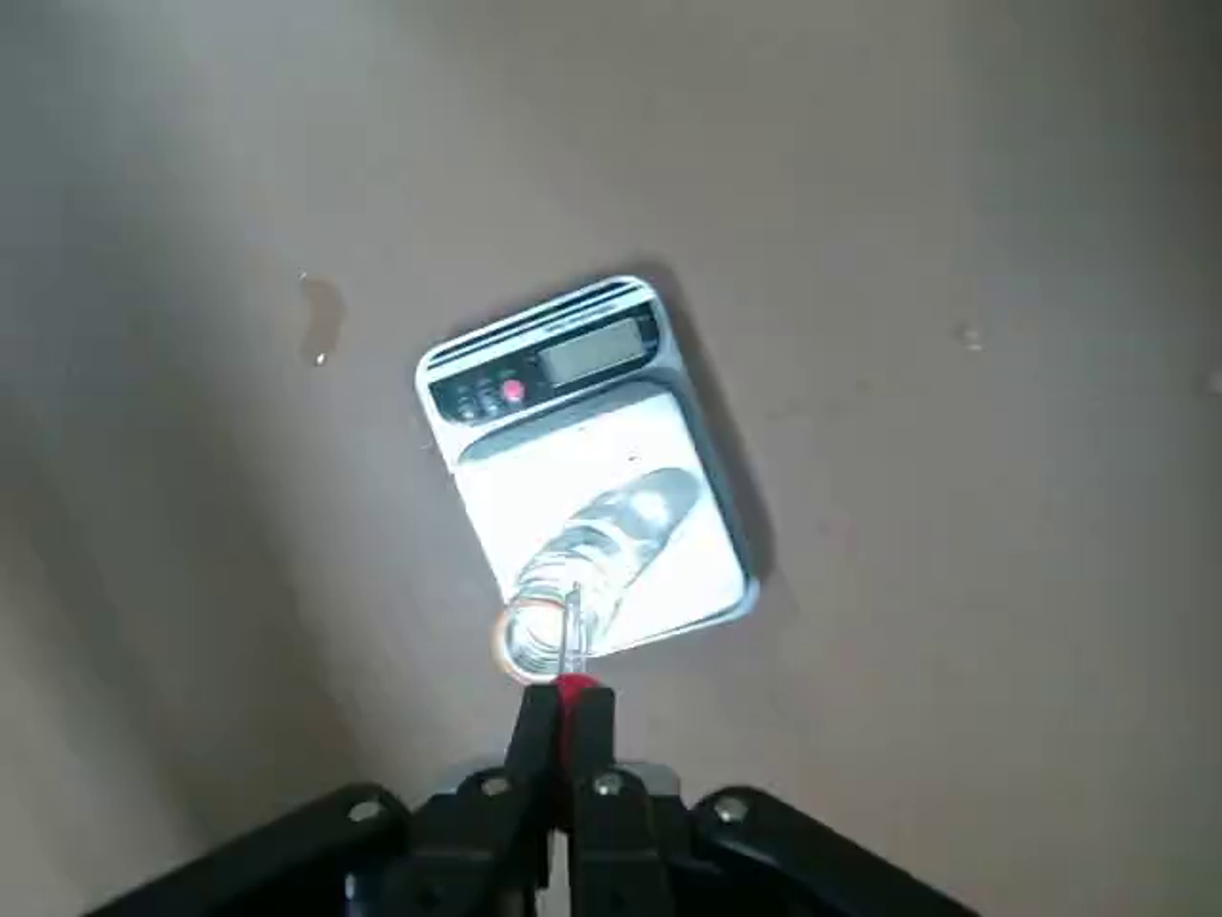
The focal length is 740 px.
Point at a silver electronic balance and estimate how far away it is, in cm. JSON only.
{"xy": [558, 402], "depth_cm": 41.6}
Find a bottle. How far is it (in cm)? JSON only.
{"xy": [569, 591], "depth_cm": 32.2}
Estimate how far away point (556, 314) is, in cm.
41.0
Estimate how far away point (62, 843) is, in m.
0.578
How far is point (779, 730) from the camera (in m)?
0.461
